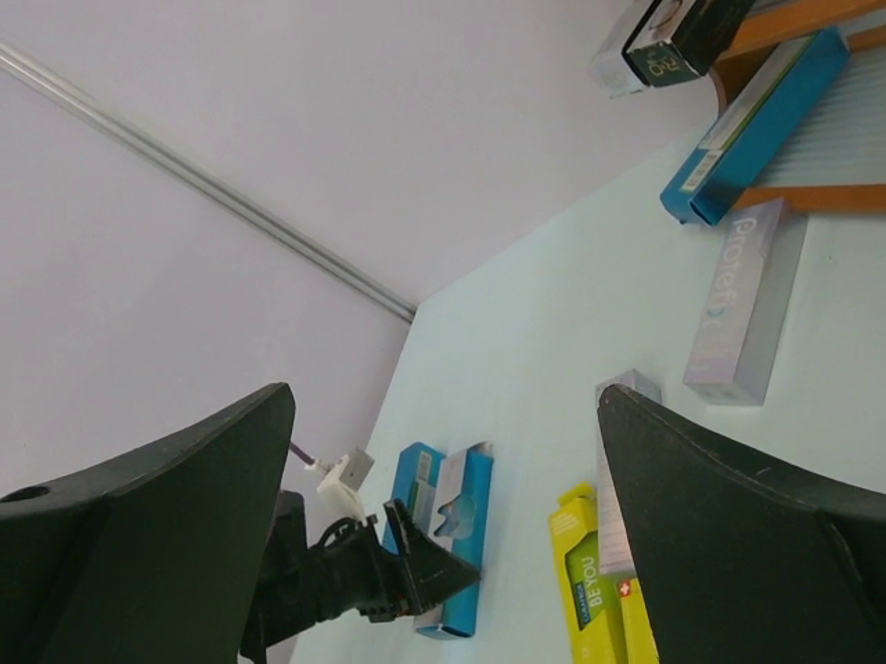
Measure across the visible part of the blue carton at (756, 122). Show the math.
Real size ≈ 5.9 cm
Endpoints: (732, 103), (782, 143)
Size in pixels = √((782 − 732)² + (143 − 103)²) = 64 px
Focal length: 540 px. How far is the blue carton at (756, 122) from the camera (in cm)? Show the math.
Depth = focal length × real size ÷ size in pixels = 540 × 5.9 ÷ 64 = 49.8 cm
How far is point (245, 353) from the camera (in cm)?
91.9
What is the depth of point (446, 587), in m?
0.49
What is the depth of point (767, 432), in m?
0.37
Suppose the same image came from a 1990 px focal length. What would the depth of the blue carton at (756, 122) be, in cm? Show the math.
Depth = focal length × real size ÷ size in pixels = 1990 × 5.9 ÷ 64 = 183.5 cm
